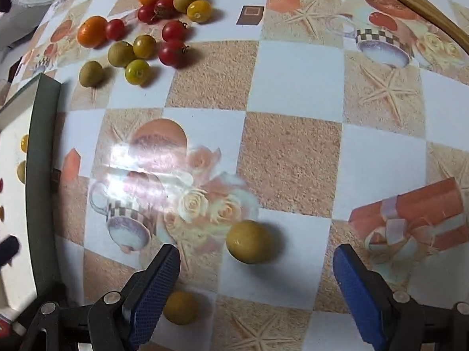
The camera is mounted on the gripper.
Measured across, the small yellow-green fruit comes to 2.8 centimeters.
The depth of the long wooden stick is 14.5 centimeters.
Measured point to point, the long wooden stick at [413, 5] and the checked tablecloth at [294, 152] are 19.0 centimeters apart.
